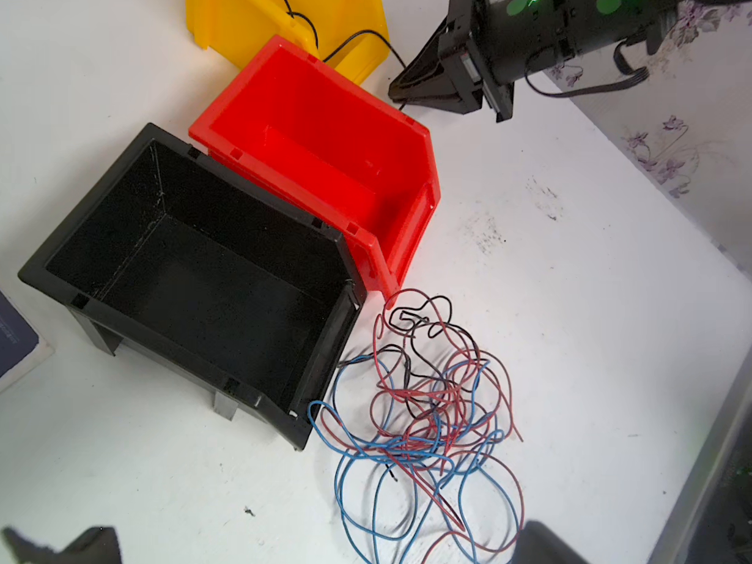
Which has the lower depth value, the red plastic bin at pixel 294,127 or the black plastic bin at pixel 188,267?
The black plastic bin.

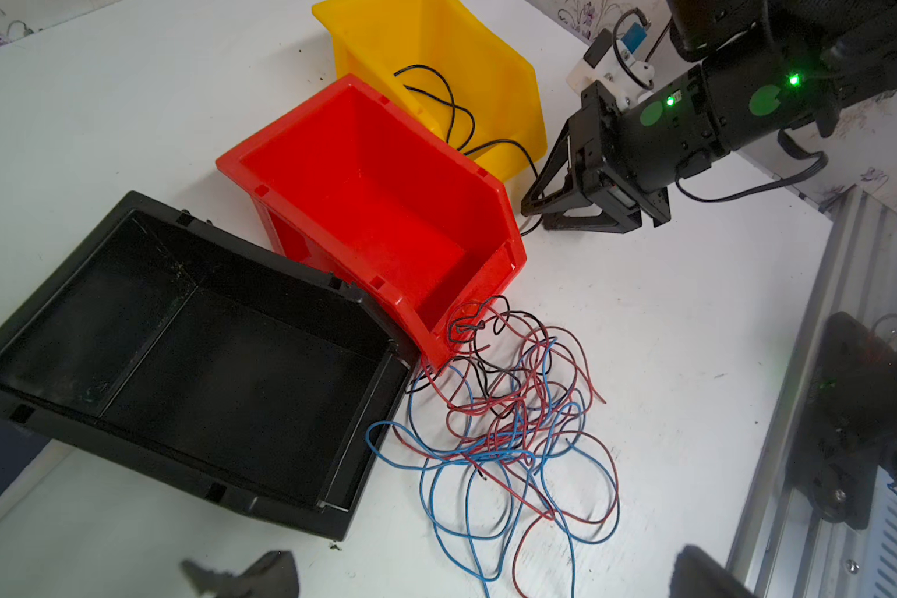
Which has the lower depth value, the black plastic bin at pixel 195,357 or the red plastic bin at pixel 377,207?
The black plastic bin.

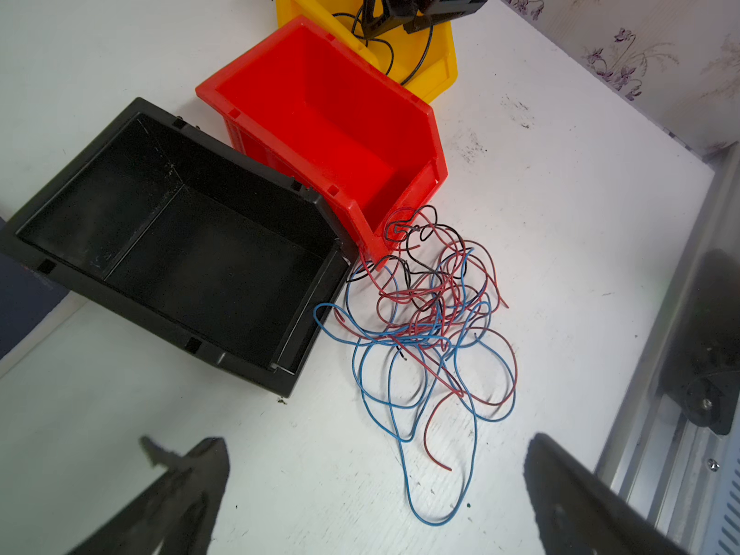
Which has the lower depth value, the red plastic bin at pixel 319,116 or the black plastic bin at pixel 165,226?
The black plastic bin.

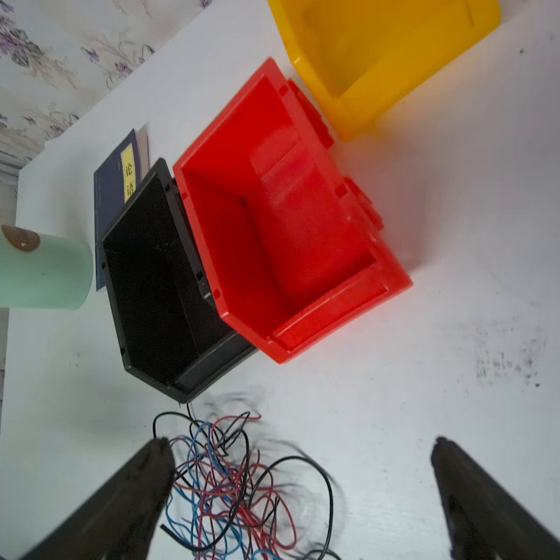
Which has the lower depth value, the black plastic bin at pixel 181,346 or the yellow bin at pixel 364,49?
The yellow bin.

